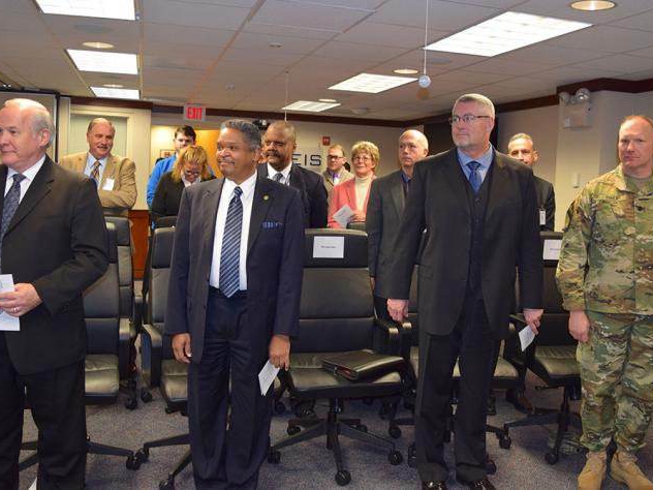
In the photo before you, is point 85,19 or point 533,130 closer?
point 85,19

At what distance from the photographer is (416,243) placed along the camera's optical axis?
2806mm

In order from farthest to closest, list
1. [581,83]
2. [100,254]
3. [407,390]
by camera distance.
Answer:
1. [581,83]
2. [407,390]
3. [100,254]

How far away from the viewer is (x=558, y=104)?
867 cm

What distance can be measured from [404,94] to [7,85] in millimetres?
5902

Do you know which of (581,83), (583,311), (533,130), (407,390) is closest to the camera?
(583,311)

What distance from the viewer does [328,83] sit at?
820 centimetres

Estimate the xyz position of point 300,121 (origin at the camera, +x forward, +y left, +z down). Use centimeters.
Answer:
(1241, 51, -238)

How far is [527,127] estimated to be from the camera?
933cm

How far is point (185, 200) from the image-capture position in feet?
8.67

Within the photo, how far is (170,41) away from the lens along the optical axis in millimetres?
6073

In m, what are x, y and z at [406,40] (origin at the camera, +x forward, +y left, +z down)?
(5.67, -0.70, -1.79)

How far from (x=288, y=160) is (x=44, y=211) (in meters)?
2.00

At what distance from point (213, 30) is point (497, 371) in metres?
3.87

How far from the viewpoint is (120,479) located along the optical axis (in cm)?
285

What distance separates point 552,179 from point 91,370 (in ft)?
24.8

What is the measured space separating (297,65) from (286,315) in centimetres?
505

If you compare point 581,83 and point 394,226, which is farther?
point 581,83

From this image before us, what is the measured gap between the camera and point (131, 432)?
3.39 m

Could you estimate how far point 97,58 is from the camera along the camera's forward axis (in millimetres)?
7139

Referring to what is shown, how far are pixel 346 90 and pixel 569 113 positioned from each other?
2888 millimetres

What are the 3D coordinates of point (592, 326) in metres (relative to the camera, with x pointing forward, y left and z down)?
(2.91, -1.19, 0.36)

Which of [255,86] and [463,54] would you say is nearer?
[463,54]
